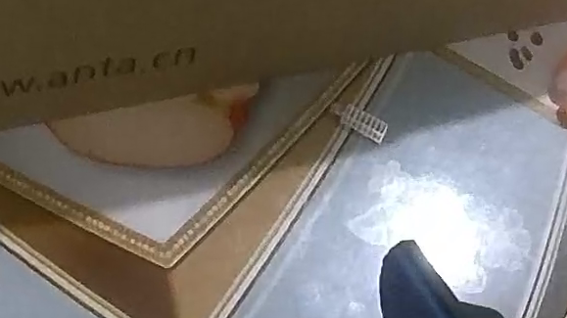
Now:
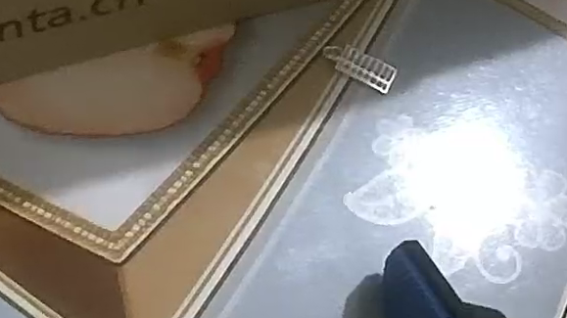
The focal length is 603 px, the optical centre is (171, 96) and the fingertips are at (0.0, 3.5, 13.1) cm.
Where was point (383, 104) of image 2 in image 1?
[377, 151]
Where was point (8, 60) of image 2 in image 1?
[72, 99]
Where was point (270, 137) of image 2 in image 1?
[288, 174]
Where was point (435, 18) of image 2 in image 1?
[418, 85]
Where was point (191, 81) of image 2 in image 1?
[224, 126]
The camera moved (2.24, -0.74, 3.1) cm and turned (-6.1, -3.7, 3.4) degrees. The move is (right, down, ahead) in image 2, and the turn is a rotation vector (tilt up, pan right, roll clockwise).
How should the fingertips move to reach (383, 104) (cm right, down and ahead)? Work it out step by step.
Same point in image 1: (377, 151)
Lens distortion: small
Corrected for the turn = (377, 151) rotated by (6.1, 3.7, -3.4) degrees = (422, 73)
Parallax in x = 422 - 383 = 39 px
Pixels from centre = 422 - 171 = 251 px
Depth = (focal length * move right - pixels from centre * move ahead) / parallax = (603 * 2.24 - 251 * 3.1) / 39 = (1350.72 - 778.1) / 39 = 572.62 / 39 = 14.7 cm
Right of the camera ≈ 5.4 cm
Down from the camera ≈ 0.2 cm
From the fingertips = (right, down, depth) - fingertips = (5.4, 0.2, 14.7) - (0.0, 3.5, 13.1) = (5.4, -3.3, 1.6) cm
Is that point where the fingertips would close? no
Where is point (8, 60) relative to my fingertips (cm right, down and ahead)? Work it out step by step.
Same point in image 1: (72, 99)
Lens distortion: small
Corrected for the turn = (72, 99) rotated by (6.1, 3.7, -3.4) degrees = (110, 40)
Parallax in x = 110 - 8 = 102 px
Pixels from centre = 110 - 171 = -61 px
Depth = (focal length * move right - pixels from centre * move ahead) / parallax = (603 * 2.24 - (-61) * 3.1) / 102 = (1350.72 - (-189.1)) / 102 = 1539.82 / 102 = 15.1 cm
Right of the camera = (x - centre x) * depth / focal length = (8 - 171) * 15.1 / 603 = -4.1 cm
Down from the camera = (y - centre y) * depth / focal length = (60 - 96) * 15.1 / 603 = -0.9 cm
From the fingertips = (right, down, depth) - fingertips = (-4.1, -0.9, 15.1) - (0.0, 3.5, 13.1) = (-4.1, -4.4, 2.0) cm
Is that point where the fingertips would close? no
